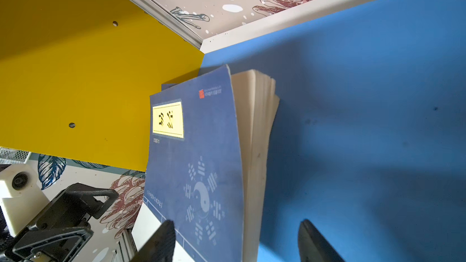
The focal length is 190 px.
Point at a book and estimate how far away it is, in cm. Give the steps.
Location: (214, 113)
Endpoints: (192, 258), (218, 68)
Apparent size = sqrt((218 - 192)^2 + (258 - 68)^2) = 192 px
Real size: about 14.0 cm
Depth = focal length * real size / apparent size = 190 * 14.0 / 192 = 13.9 cm
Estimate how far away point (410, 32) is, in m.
0.116
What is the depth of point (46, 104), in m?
0.205
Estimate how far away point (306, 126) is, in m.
0.147
